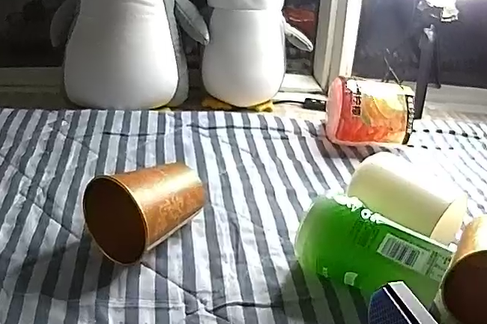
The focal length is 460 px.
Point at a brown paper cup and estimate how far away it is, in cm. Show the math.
Location: (122, 221)
Edges: (93, 237), (185, 165)
Size in the image = √((185 - 93)² + (237 - 165)²) = 117 px
Physical size ≈ 10.0 cm
Depth = focal length × physical size / size in the image = 460 × 10.0 / 117 = 39.3 cm
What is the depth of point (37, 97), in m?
0.683
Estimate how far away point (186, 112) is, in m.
0.608
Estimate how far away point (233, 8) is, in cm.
60.6
